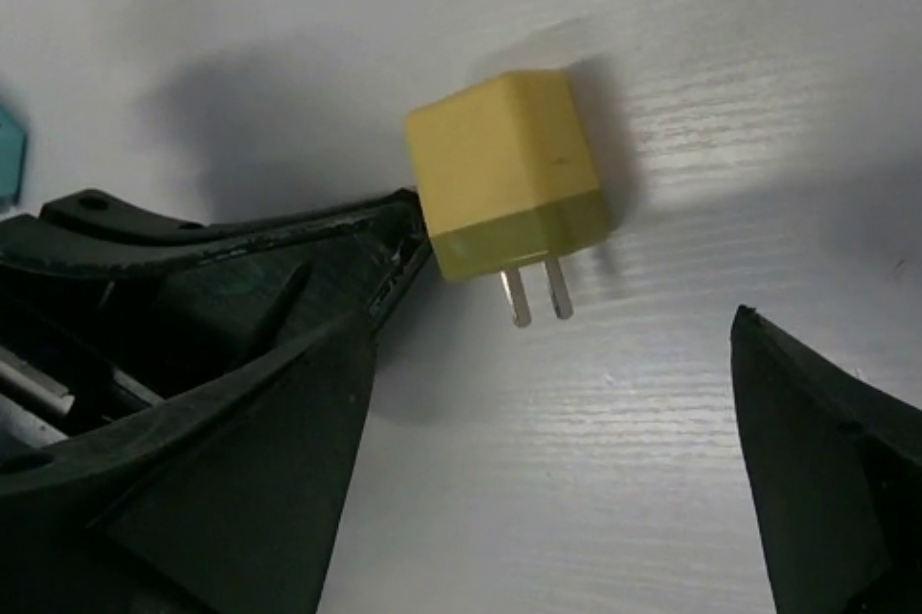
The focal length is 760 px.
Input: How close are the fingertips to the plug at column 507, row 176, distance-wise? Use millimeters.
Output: about 42 mm
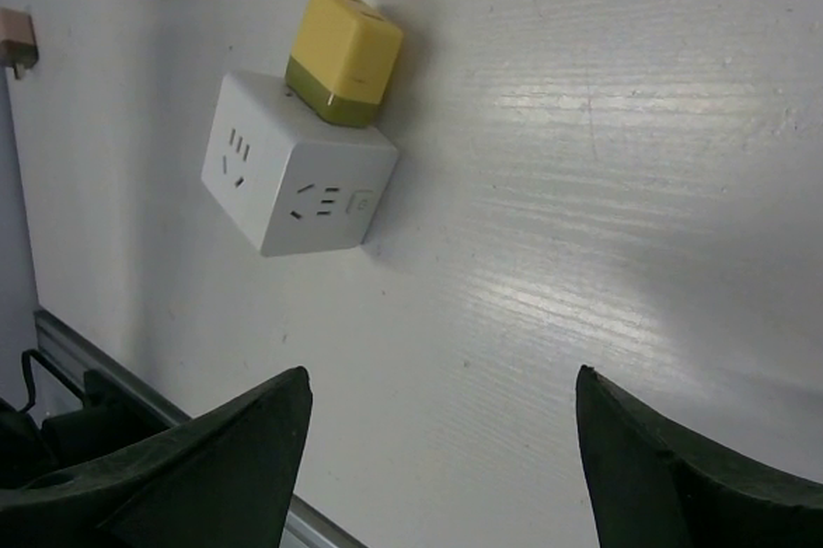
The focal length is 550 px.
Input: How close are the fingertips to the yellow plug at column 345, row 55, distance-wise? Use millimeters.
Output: about 148 mm
